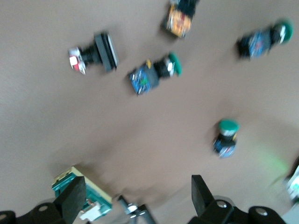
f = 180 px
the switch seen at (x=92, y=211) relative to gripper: left by 9.5 cm, down by 14.3 cm, forward by 15.5 cm
